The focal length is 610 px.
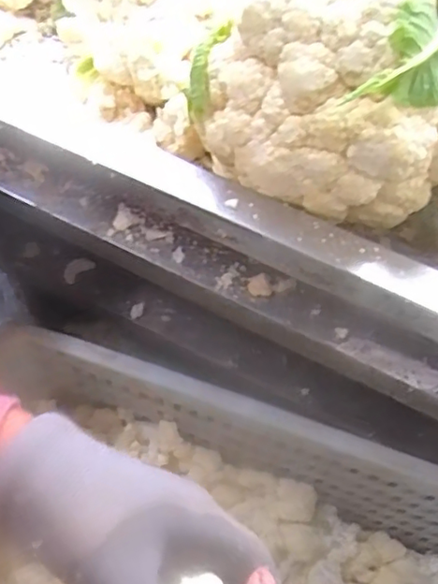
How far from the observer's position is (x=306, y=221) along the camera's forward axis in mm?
365

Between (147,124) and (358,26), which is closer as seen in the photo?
(358,26)

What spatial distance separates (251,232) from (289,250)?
25 mm

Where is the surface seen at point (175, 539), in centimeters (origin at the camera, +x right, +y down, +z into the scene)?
(-1.9, 10.6, 25.8)

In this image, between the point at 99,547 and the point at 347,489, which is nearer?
the point at 99,547

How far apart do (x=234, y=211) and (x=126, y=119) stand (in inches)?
5.99

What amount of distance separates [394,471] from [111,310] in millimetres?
284

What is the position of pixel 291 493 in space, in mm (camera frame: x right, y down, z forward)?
(70, 195, 588)

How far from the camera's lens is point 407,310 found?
0.343 metres

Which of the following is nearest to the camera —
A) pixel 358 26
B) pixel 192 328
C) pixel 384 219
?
pixel 358 26

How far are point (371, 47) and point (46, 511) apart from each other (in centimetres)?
26.2

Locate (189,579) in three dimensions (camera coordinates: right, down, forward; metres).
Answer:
(-0.013, 0.126, 0.264)

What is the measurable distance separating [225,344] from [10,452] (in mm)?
311

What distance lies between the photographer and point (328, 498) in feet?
2.011

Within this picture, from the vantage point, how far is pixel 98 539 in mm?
237

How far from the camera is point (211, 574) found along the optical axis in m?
0.269

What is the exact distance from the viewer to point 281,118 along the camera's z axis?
1.097ft

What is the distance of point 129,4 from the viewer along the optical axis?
0.495m

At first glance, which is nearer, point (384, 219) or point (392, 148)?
point (392, 148)

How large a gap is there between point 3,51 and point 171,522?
42.2 cm

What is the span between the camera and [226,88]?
13.83 inches

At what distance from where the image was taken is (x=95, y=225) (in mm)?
425

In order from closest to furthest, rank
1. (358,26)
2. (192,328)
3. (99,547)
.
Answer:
(99,547) < (358,26) < (192,328)
